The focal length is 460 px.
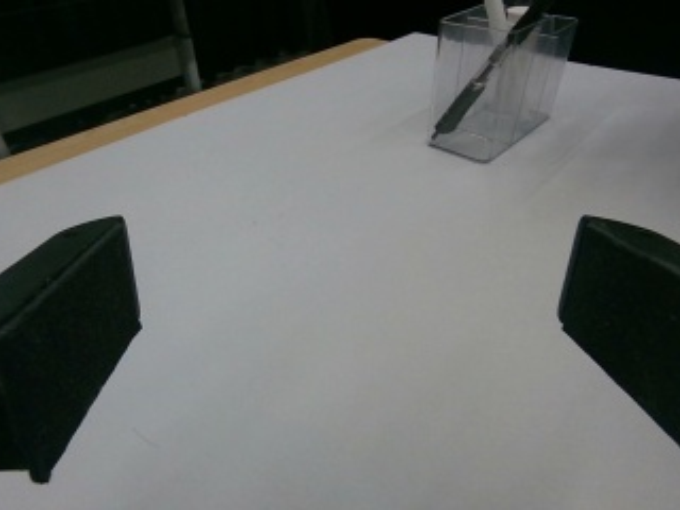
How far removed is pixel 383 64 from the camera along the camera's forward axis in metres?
0.60

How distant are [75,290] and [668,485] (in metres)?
0.22

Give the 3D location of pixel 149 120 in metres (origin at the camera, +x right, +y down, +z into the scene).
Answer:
(-0.221, -0.157, 0.523)

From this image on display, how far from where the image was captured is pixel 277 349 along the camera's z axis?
0.24m

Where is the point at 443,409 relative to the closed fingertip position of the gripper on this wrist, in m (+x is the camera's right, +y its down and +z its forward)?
(0.042, 0.067, 0.097)

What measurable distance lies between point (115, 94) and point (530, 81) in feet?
5.91

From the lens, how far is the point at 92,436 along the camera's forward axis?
19.8 centimetres

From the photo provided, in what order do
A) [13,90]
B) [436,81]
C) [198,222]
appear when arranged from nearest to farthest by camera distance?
[198,222], [436,81], [13,90]

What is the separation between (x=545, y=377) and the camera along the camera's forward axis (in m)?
0.22

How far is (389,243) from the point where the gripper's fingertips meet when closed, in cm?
19.5

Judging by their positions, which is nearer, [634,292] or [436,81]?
[634,292]

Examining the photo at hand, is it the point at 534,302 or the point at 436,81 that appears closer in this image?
the point at 534,302

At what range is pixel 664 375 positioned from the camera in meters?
0.08

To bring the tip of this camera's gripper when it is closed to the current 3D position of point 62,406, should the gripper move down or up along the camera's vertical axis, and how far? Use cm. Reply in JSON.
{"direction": "down", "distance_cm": 2.1}

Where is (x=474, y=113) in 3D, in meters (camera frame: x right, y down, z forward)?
(0.105, -0.111, 0.368)

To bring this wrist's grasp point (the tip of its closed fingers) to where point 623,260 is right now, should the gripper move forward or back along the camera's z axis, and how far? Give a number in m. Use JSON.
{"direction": "back", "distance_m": 0.028}

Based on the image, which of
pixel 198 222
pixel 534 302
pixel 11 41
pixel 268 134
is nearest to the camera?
pixel 534 302

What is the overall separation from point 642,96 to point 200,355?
503mm

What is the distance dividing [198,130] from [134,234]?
0.17 meters

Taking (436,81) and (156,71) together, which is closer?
(436,81)

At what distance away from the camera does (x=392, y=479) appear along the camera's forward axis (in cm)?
18.4

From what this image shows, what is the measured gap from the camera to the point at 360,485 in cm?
18.2

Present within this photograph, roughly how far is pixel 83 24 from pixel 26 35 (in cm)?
21.6

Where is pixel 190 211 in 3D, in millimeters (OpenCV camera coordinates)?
(-112, -33, 339)

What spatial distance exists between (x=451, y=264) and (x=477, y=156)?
138 millimetres

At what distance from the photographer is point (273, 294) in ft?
0.88

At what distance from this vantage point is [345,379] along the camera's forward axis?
22.2cm
